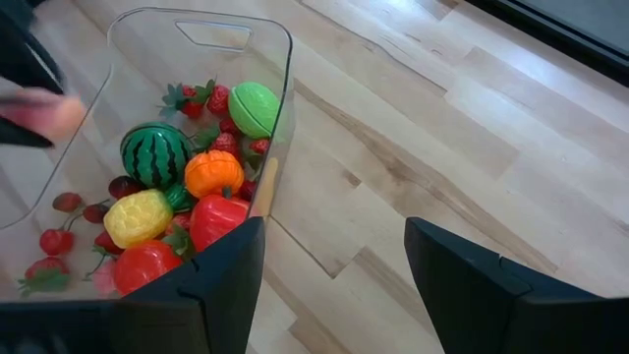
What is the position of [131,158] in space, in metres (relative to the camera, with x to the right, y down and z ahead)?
(-0.163, -0.014, 0.285)

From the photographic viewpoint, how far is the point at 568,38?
346 millimetres

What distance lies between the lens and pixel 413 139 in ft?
1.090

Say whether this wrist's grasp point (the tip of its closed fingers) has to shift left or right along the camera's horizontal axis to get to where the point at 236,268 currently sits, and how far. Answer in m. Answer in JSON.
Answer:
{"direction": "left", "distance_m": 0.028}

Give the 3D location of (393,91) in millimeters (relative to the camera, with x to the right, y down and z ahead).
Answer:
(89, -92, 356)

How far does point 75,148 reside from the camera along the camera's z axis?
14.12 inches

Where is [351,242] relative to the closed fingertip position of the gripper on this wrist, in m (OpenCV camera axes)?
(0.024, 0.044, 0.187)

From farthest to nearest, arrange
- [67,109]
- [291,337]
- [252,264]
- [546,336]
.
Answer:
[67,109]
[291,337]
[252,264]
[546,336]

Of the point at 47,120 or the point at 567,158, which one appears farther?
the point at 567,158

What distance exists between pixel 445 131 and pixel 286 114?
0.545ft

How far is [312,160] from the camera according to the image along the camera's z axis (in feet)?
1.089

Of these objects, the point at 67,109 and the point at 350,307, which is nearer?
the point at 350,307

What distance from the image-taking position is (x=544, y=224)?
0.946ft

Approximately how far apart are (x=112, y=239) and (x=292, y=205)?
0.529ft

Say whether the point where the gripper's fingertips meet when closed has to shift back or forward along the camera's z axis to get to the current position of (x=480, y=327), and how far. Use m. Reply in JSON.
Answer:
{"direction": "back", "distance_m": 0.040}

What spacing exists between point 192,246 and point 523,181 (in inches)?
12.35

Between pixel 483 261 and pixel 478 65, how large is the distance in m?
0.355

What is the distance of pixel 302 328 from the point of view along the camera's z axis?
271mm

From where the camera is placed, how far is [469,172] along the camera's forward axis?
313 millimetres

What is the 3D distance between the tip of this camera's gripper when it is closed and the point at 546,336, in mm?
64

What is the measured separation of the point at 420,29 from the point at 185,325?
42.1 centimetres

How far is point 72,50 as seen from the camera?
1.384ft

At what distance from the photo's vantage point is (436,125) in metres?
0.336

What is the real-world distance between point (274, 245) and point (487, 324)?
0.248 m

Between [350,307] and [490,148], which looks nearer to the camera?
[350,307]

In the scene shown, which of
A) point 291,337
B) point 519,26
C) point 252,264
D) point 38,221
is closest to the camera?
point 252,264

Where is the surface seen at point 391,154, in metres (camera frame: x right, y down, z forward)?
(0.080, -0.020, 0.327)
